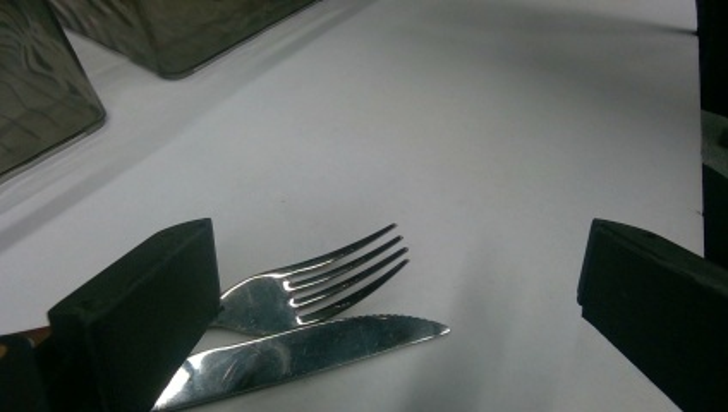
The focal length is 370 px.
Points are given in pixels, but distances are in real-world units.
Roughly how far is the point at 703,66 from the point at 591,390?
28.8 centimetres

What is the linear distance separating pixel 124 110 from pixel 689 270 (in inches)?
8.63

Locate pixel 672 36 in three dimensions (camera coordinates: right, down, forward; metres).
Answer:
(0.257, -0.141, 0.309)

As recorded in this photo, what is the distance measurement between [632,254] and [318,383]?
0.092m

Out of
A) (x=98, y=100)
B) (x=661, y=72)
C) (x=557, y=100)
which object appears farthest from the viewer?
(x=661, y=72)

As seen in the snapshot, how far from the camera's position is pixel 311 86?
21.1 centimetres

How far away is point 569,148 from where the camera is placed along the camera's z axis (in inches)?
7.94

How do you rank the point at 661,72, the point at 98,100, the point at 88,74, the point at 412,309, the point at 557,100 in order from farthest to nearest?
the point at 661,72 → the point at 557,100 → the point at 88,74 → the point at 98,100 → the point at 412,309

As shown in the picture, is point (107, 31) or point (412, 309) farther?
point (107, 31)

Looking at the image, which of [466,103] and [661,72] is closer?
[466,103]

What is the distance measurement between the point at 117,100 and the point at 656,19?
424mm

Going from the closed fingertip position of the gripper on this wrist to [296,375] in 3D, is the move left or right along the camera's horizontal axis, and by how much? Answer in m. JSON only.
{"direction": "left", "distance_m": 0.031}

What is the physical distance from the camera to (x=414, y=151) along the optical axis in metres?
0.187

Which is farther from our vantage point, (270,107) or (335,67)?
(335,67)

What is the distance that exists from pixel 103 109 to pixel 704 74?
1.287 feet

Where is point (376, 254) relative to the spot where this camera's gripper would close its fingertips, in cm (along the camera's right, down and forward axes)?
(-0.5, 1.2, 3.4)

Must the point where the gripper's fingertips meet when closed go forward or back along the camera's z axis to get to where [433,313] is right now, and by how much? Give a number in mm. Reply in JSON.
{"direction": "forward", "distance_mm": 21}

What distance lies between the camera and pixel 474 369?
124 mm

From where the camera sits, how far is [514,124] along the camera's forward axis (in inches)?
8.24

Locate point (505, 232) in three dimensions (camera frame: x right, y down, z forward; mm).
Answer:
(61, 12, 161)

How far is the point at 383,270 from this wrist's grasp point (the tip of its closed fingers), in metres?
0.034

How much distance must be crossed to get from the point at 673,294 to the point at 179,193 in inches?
6.34

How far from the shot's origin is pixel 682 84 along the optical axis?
260mm

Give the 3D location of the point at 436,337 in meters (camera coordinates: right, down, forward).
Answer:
(0.025, 0.046, 0.129)

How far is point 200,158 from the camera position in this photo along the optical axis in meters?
0.169

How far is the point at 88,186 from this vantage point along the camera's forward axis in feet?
0.503

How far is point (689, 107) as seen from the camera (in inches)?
9.54
